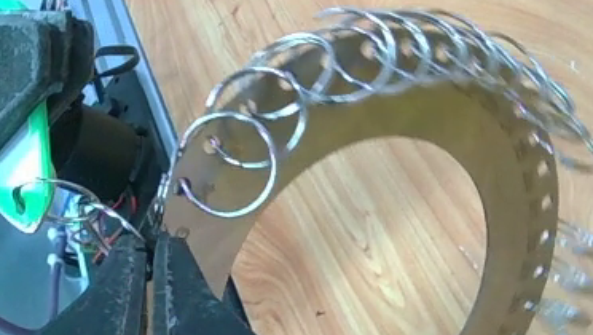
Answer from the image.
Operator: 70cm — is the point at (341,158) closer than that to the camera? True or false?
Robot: true
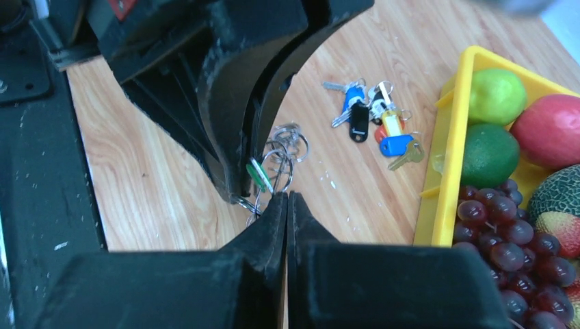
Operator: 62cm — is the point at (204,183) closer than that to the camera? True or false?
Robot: true
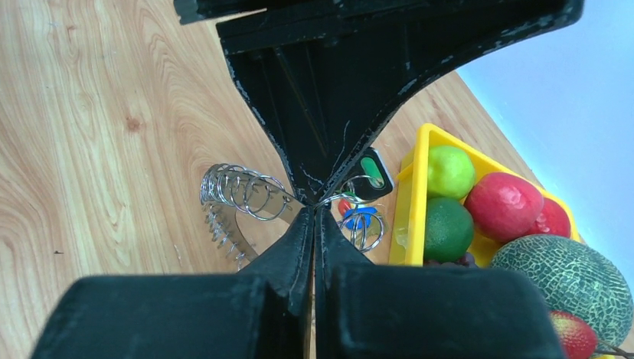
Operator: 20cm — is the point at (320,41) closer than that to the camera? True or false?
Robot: true
